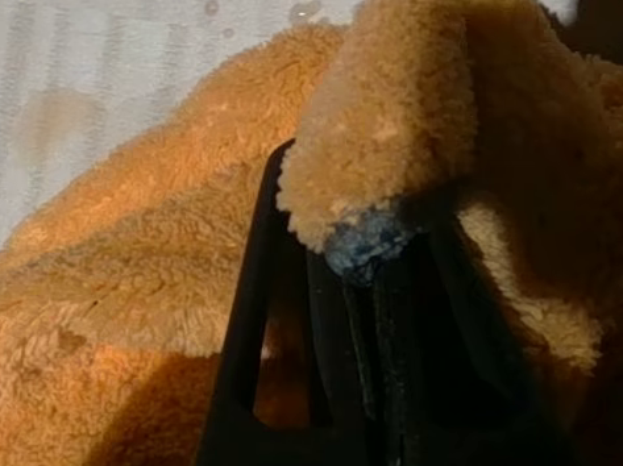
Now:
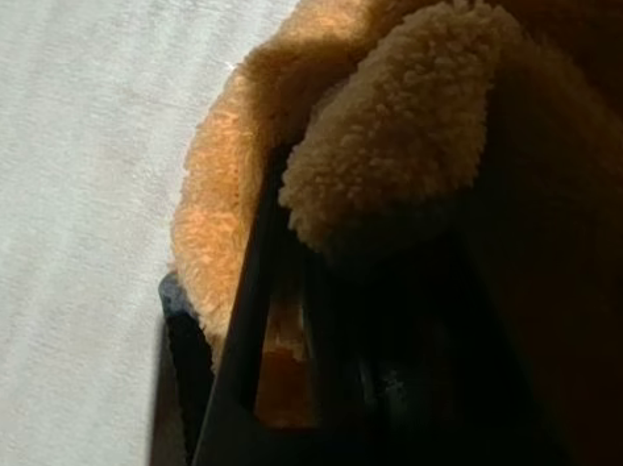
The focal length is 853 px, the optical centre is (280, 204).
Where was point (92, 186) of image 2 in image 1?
out of view
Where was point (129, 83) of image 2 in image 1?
out of view
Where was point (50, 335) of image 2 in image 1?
out of view
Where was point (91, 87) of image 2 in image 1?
out of view
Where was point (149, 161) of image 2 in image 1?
out of view
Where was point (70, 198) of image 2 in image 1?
out of view
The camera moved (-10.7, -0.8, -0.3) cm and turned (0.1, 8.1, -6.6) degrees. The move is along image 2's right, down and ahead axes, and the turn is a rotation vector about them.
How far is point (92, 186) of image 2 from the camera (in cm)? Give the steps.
In image 1: out of view, so can't triangulate
Depth ≈ 16.8 cm
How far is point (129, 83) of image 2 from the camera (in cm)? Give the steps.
In image 1: out of view, so can't triangulate
Depth ≈ 16.4 cm
